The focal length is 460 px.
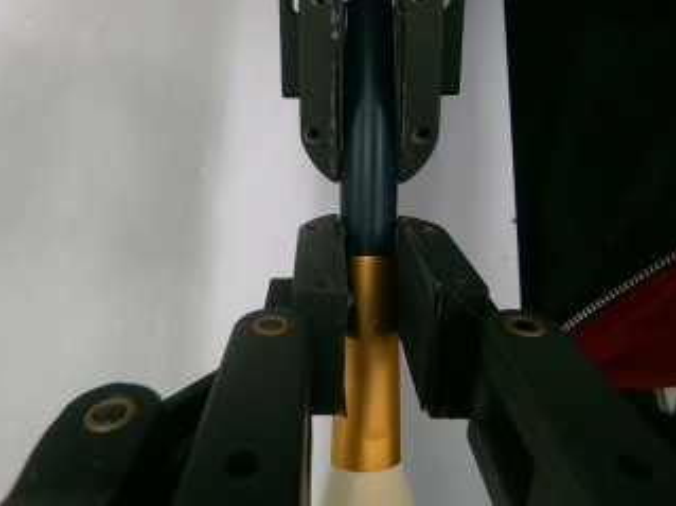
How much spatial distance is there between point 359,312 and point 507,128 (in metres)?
0.173

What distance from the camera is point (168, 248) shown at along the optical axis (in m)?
0.200

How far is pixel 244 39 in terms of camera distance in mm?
220

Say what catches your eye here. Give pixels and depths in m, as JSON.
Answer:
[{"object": "gold ferrule", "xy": [369, 356], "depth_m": 0.092}]

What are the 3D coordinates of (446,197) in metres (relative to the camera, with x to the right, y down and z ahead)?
(0.051, -0.026, 0.220)

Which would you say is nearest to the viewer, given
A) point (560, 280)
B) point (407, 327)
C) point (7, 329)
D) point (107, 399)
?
point (107, 399)

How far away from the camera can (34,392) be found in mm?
183

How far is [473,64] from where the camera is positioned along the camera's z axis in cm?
23.3

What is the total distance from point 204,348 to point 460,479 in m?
0.125

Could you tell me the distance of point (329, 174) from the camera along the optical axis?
0.322 ft

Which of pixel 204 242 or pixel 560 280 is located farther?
pixel 560 280

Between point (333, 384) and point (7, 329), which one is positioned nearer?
point (333, 384)

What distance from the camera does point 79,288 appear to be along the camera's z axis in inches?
7.56

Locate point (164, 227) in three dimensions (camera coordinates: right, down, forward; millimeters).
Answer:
(-77, -11, 201)

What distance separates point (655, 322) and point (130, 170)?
0.796ft

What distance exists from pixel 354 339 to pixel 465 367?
0.023m

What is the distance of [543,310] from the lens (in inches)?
8.98

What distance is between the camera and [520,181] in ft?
0.758
